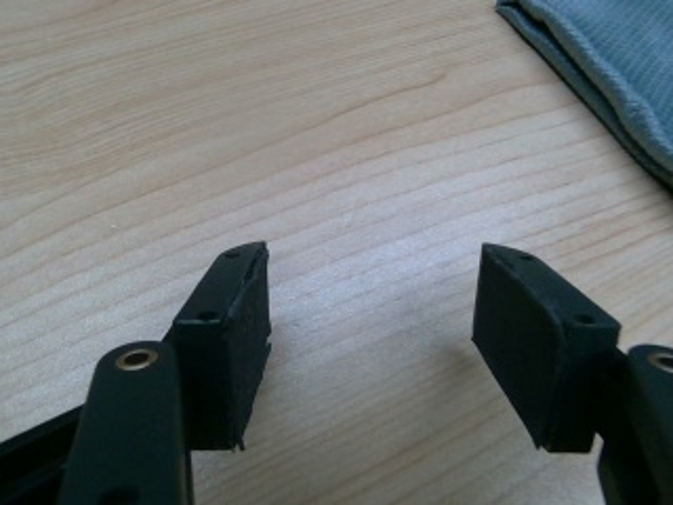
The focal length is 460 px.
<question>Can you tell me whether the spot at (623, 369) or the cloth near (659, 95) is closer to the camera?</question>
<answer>The spot at (623, 369).</answer>
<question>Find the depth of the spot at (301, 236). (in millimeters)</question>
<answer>126 mm.</answer>
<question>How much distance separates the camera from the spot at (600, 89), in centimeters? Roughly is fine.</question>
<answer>16 cm.</answer>
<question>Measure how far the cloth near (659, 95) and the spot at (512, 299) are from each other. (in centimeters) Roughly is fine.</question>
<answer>13 cm.</answer>
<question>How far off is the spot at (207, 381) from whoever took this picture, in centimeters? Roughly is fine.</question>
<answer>7 cm.</answer>
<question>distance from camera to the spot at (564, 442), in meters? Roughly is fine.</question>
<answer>0.07 m.</answer>
